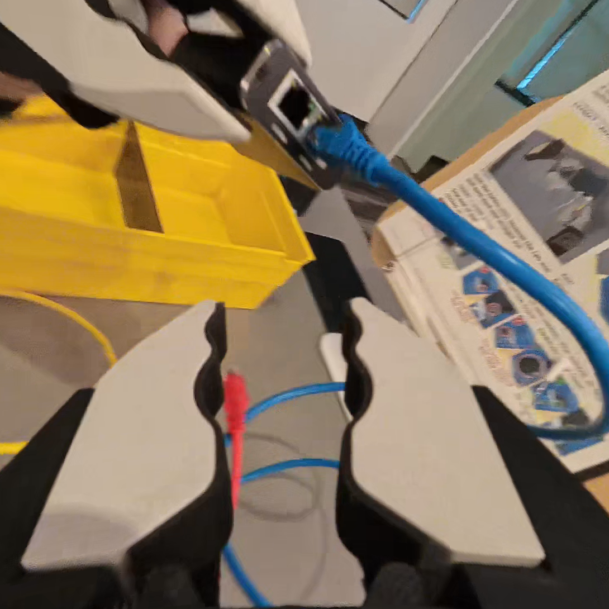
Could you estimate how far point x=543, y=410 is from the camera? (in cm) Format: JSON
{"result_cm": 35.1}

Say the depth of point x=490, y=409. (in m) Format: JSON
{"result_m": 0.088}

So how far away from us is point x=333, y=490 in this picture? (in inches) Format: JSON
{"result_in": 16.4}

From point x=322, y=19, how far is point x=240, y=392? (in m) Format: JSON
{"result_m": 3.221}

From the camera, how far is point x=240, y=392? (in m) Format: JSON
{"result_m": 0.336}

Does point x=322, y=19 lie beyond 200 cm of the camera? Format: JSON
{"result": true}

